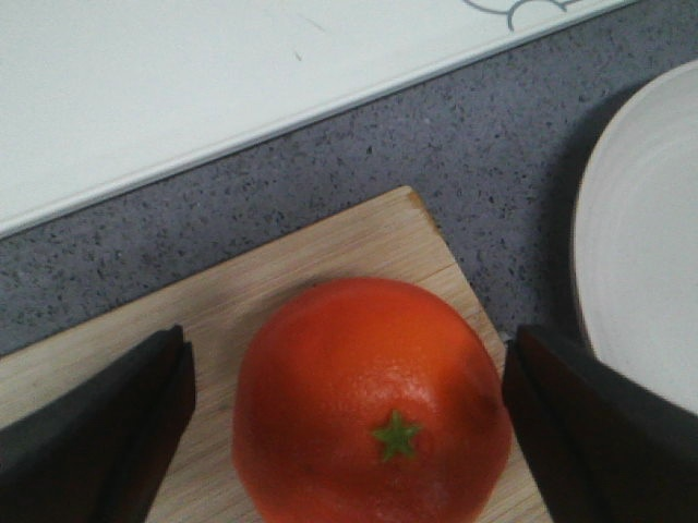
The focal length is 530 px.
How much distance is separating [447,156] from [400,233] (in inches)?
1.95

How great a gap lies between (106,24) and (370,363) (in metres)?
0.18

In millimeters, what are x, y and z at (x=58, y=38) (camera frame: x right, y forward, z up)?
(-113, 208, 77)

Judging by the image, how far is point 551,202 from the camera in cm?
22.1

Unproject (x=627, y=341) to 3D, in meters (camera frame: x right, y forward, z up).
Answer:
(0.105, 0.204, -0.039)

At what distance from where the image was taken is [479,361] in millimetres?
128

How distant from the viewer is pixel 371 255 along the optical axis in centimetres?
18.5

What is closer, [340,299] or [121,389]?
[121,389]

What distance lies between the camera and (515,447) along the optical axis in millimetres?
172

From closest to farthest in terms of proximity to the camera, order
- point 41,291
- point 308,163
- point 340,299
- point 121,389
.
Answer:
point 121,389 → point 340,299 → point 41,291 → point 308,163

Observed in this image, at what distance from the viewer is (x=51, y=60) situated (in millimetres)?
205

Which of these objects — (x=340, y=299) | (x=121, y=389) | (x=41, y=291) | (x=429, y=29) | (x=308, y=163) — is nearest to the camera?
(x=121, y=389)

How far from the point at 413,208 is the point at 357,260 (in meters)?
0.03

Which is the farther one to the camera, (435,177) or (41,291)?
(435,177)

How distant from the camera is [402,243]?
7.40 inches

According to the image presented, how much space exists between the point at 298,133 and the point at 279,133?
12 mm

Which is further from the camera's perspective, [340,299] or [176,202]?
[176,202]

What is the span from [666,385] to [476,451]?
0.13 m

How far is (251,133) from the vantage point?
0.637ft

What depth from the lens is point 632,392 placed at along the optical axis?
0.259 ft

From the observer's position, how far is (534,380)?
100mm

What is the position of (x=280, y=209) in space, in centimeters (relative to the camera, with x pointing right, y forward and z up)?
(-2.6, 20.2, 1.0)

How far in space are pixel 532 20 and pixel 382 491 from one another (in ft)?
0.70
